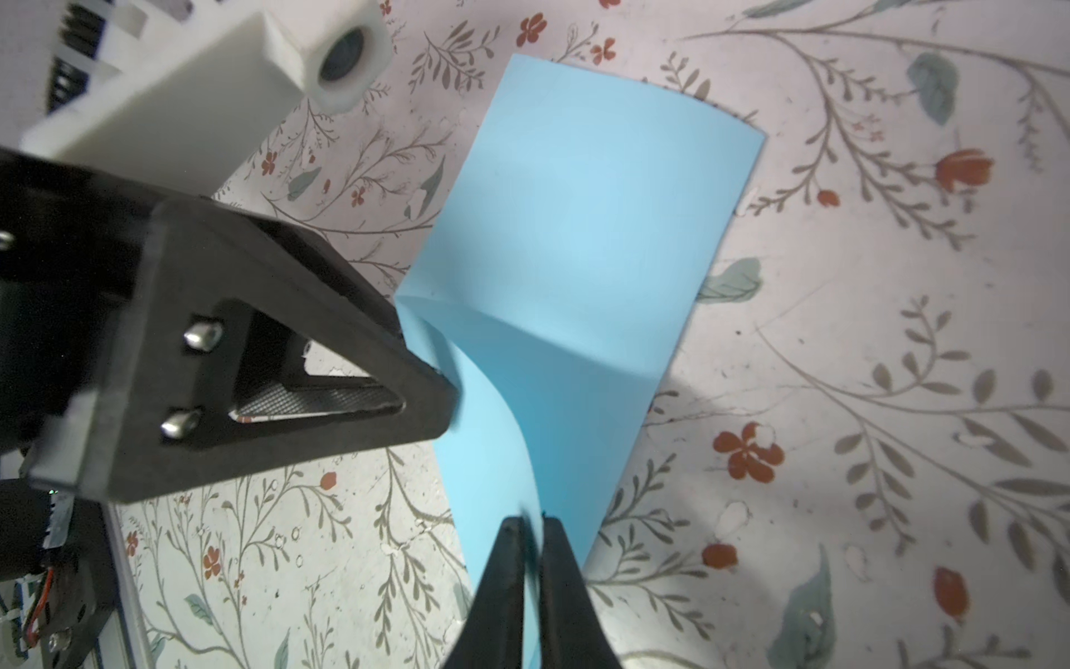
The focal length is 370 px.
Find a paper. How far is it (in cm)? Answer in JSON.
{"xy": [544, 300], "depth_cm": 14.5}
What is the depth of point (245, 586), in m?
0.190
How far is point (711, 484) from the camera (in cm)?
11.4
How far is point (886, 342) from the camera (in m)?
0.103
